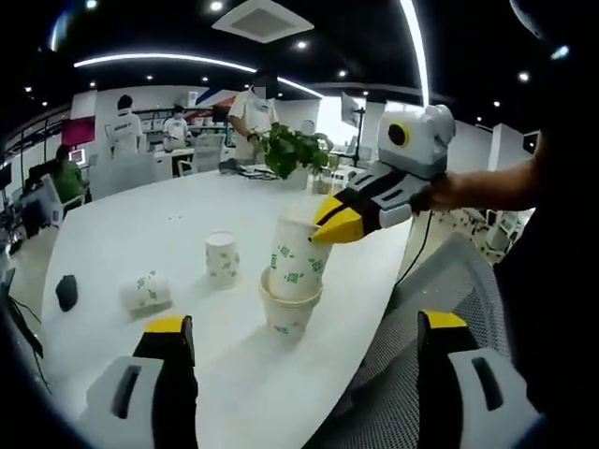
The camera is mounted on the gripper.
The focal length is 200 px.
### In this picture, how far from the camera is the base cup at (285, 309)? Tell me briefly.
Depth: 0.207m.

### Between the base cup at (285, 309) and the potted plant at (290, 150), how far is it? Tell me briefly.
Looks like 0.723m.

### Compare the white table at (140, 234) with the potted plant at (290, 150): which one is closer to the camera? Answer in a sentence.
That would be the white table.

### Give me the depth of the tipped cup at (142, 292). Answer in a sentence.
It's roughly 0.206m from the lens.

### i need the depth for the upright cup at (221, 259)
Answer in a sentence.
I'd estimate 0.296m.

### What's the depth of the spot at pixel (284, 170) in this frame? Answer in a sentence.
The spot at pixel (284, 170) sits about 0.890m away.

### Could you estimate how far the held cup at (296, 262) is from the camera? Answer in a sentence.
The held cup at (296, 262) sits about 0.194m away.

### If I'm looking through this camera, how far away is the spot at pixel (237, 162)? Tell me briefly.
Depth: 1.161m.

